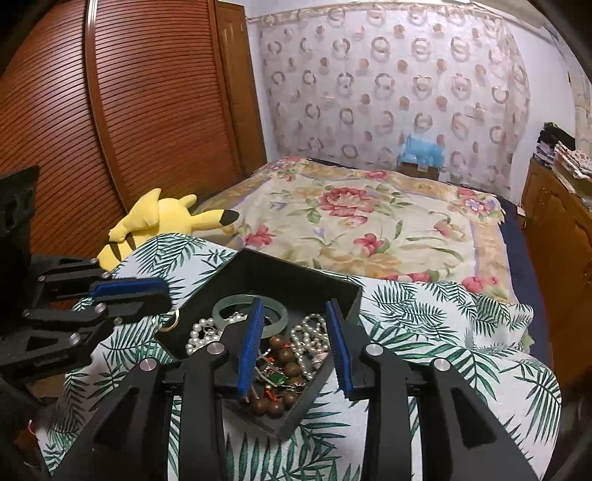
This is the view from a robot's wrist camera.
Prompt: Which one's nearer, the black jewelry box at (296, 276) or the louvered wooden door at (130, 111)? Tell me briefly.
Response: Pretty sure it's the black jewelry box.

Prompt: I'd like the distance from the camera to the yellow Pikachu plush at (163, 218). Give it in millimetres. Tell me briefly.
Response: Maybe 623 mm.

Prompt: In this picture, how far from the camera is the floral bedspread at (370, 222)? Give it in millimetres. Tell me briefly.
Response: Roughly 831 mm.

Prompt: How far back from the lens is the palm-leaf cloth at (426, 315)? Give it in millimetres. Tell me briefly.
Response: Roughly 366 mm from the viewpoint.

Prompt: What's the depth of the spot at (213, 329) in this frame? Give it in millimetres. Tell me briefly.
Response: Roughly 190 mm.

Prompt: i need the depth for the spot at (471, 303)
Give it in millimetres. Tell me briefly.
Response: About 385 mm from the camera.

